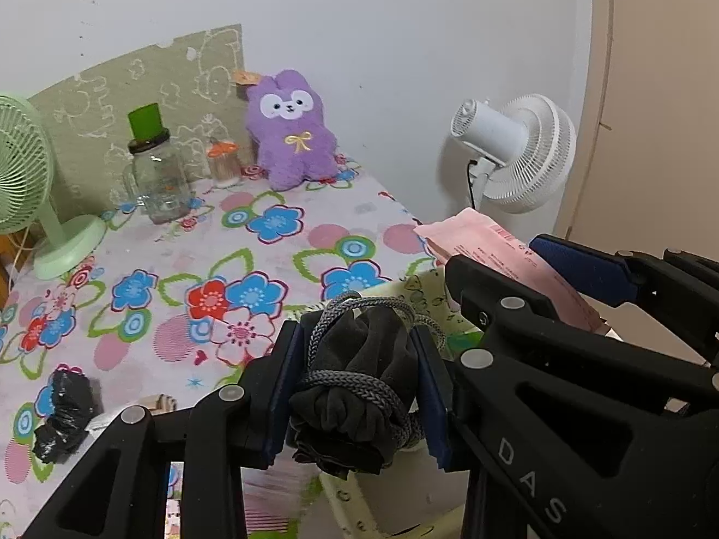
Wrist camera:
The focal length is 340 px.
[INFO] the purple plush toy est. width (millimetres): 119
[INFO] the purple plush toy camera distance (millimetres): 508
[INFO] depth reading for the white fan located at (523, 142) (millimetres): 626
